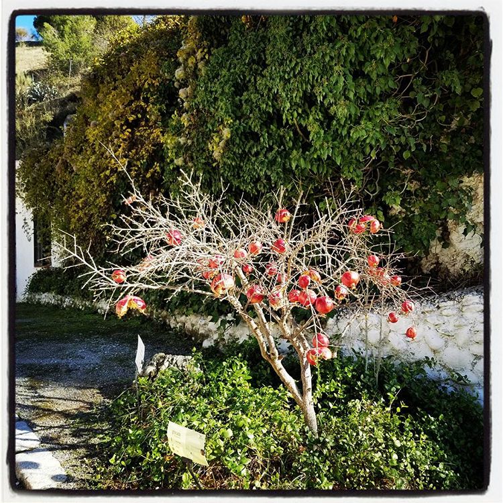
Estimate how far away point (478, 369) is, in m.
2.320
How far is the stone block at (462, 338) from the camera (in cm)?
239.3
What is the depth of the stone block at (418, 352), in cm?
253.1
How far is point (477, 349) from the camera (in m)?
2.338
